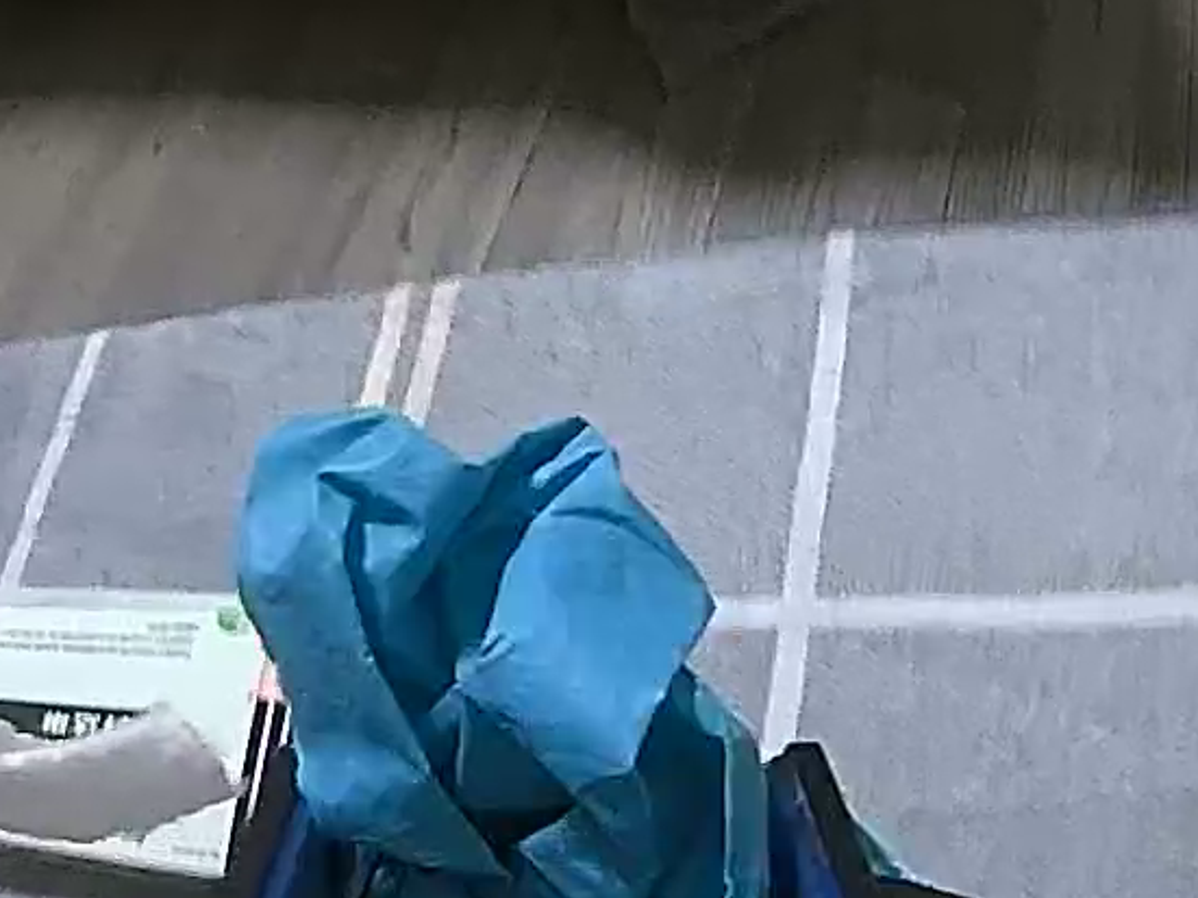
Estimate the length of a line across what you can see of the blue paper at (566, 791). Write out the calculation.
True size ≈ 3.2 cm
Opposite edges: (360, 846), (754, 743)
Size in pixels = √((754 − 360)² + (846 − 743)²) = 407 px
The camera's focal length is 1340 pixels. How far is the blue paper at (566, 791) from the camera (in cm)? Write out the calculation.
Depth = focal length × true size ÷ size in pixels = 1340 × 3.2 ÷ 407 = 10.5 cm
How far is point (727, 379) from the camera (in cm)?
34.7
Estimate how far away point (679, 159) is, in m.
0.705
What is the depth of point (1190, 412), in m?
0.294
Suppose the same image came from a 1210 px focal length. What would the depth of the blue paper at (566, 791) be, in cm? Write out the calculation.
Depth = focal length × true size ÷ size in pixels = 1210 × 3.2 ÷ 407 = 9.5 cm
